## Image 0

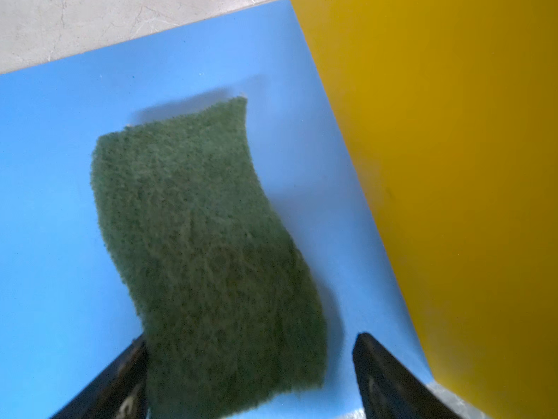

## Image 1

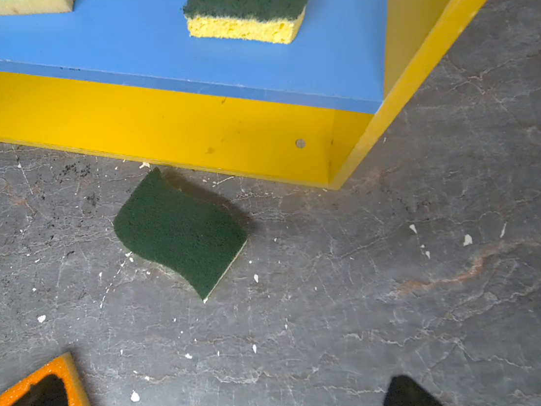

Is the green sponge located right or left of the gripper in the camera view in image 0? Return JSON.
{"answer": "left"}

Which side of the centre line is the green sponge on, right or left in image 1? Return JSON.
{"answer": "left"}

